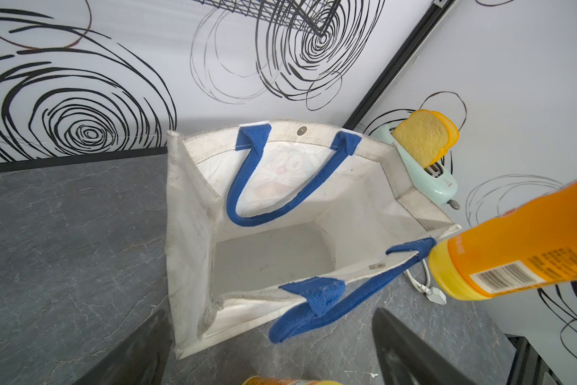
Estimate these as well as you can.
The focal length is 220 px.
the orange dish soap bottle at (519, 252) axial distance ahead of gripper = 1.6 in
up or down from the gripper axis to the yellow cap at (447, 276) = down
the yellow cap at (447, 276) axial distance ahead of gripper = 2.5 in
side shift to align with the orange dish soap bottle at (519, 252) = 6.1 in right
